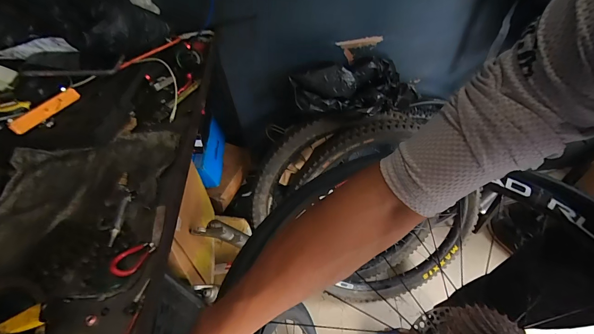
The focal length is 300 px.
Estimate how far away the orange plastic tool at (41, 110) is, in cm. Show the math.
Edges: (11, 130), (77, 92)
Actual size parallel to the image plane: about 13.2 cm
Size in the image = sqrt((77 - 11)^2 + (130 - 92)^2) = 76 px
Depth = focal length * actual size / size in the image = 300 * 13.2 / 76 = 52.1 cm
